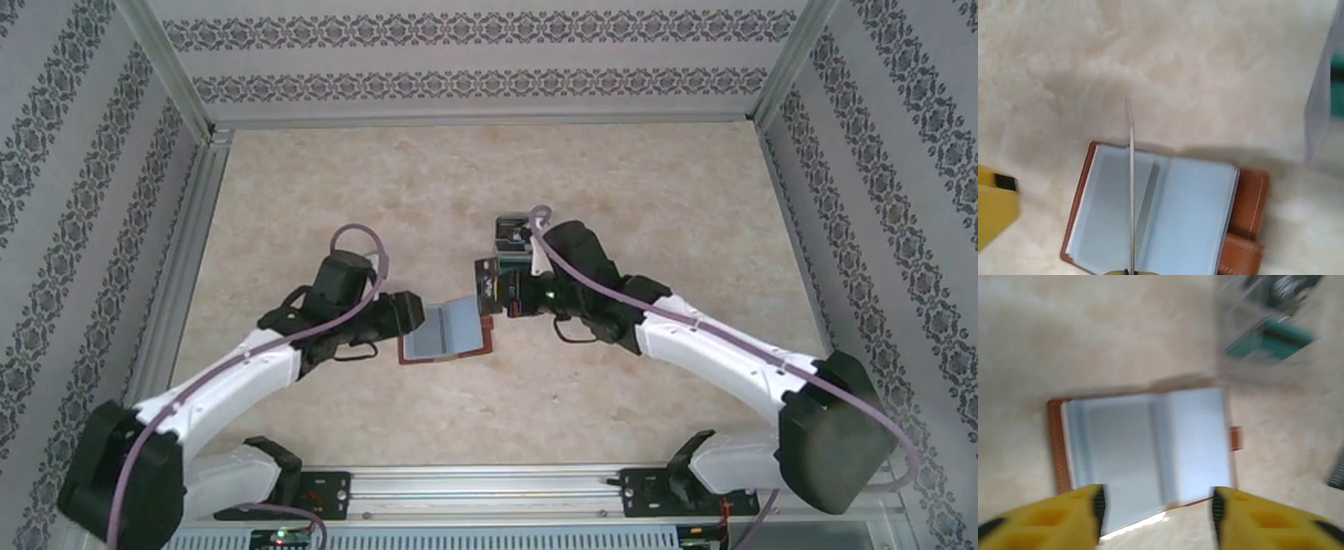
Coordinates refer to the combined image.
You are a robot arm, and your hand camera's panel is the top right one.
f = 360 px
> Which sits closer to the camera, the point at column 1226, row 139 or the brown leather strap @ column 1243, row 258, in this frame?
the brown leather strap @ column 1243, row 258
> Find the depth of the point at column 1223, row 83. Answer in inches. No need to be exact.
roughly 10 inches
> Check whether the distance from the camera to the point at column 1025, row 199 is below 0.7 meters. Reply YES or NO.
YES
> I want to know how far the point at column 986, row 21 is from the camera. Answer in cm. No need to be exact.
roughly 47 centimeters
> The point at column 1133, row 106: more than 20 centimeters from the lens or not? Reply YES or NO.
YES
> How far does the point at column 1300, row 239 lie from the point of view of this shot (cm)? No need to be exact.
roughly 21 centimeters
